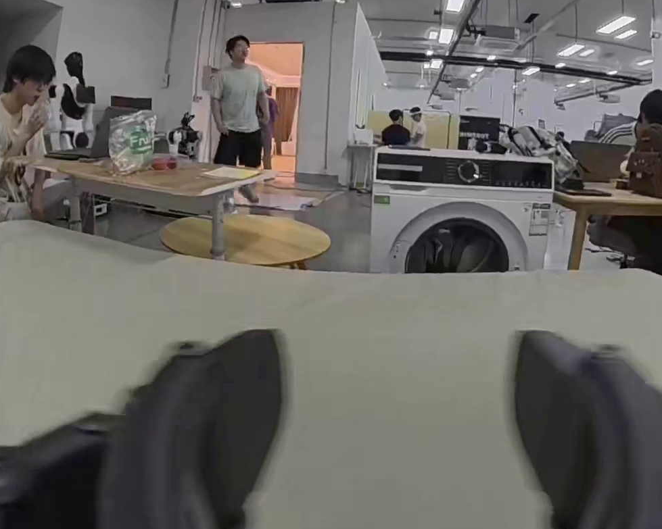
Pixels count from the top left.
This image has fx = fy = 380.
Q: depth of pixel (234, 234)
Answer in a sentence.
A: Measured from the camera, pixel (234, 234) is 69.3 inches away.
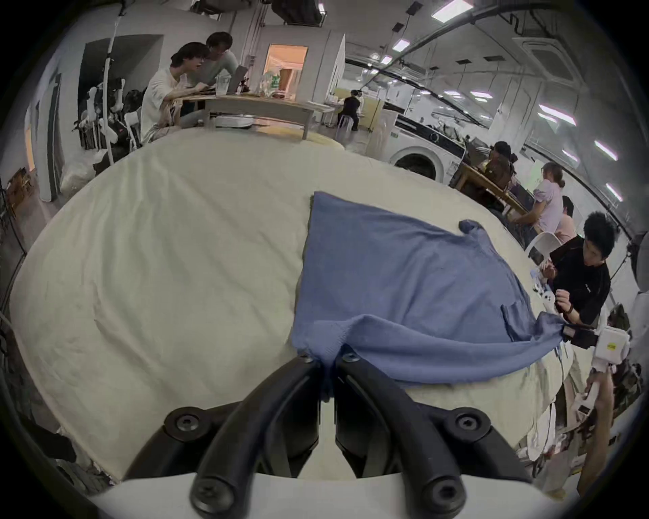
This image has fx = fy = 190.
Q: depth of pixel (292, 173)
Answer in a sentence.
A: Measured from the camera, pixel (292, 173) is 18.5 inches away.
